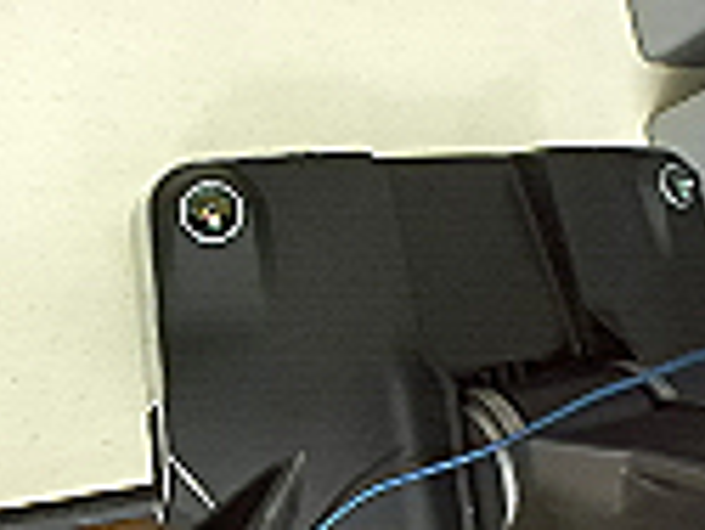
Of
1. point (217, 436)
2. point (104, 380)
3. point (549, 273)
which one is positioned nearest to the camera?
point (217, 436)

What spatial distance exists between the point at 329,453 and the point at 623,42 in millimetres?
1028

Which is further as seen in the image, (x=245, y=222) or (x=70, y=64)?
(x=70, y=64)

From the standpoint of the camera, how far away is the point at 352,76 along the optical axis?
0.840 meters

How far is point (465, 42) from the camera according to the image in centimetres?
91.4

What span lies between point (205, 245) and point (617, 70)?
94.2cm

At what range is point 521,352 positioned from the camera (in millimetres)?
519

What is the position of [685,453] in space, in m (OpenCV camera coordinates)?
(0.192, 0.109, 0.287)

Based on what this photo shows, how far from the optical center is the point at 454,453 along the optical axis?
40.4cm

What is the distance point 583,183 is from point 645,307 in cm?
15.4

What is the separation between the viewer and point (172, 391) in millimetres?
424

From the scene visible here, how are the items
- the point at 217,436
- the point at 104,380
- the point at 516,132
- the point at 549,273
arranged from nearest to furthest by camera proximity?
the point at 217,436
the point at 549,273
the point at 104,380
the point at 516,132

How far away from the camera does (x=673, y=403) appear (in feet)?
1.313

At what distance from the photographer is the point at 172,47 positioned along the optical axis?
763 millimetres

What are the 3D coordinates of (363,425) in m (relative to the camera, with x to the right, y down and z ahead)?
(0.010, 0.137, 0.436)

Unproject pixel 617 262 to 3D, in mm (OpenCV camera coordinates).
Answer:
(294, -3, 556)

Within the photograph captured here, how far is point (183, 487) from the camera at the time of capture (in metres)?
0.410

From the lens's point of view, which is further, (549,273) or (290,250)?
(549,273)

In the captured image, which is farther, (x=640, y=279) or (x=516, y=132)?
(x=516, y=132)

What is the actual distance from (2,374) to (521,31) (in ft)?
3.250

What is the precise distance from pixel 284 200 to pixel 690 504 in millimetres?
372

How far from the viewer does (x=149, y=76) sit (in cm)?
74.9

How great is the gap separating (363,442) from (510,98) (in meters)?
0.725
